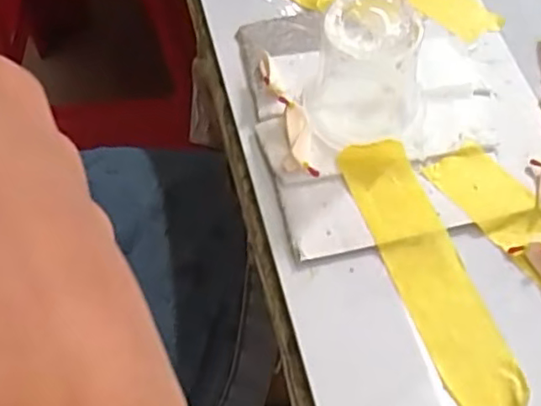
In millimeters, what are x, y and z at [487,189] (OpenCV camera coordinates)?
(64, -4, 182)

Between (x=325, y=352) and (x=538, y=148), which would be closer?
(x=325, y=352)

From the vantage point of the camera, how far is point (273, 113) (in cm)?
19.6

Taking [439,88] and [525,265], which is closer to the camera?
[525,265]

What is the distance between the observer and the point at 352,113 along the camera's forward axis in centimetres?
19.3

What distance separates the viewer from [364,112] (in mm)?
193

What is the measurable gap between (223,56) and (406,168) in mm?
74

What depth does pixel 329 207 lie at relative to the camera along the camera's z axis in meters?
0.18

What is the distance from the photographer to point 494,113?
7.69 inches

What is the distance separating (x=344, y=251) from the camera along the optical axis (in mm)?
176

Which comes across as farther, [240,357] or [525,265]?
[240,357]

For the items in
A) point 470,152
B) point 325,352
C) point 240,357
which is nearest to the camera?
point 325,352

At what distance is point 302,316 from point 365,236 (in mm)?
28

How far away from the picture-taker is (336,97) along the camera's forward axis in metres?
0.20

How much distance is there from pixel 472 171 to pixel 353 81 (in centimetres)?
4.6

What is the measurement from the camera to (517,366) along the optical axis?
0.16 metres

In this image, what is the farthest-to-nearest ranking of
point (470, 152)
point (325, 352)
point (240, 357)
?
point (240, 357)
point (470, 152)
point (325, 352)

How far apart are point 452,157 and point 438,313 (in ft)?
0.16

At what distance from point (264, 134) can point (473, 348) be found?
85mm

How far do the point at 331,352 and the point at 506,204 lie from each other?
0.218 ft

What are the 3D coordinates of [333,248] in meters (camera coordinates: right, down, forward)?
(0.018, 0.012, 0.176)

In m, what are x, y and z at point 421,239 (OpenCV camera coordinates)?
(0.043, 0.010, 0.176)

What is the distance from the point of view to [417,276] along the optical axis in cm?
17.3
